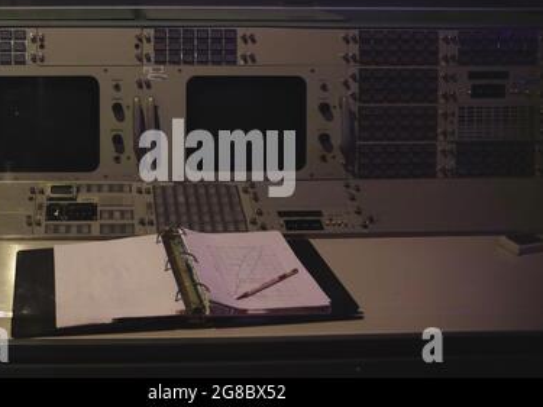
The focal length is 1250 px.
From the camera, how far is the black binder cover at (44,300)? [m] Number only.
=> 2.043
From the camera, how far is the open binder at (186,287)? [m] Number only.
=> 2.021
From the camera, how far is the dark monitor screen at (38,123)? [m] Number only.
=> 2.413
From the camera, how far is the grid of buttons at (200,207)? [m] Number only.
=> 2.358
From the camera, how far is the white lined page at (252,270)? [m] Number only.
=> 2.131
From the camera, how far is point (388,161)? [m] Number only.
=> 2.451
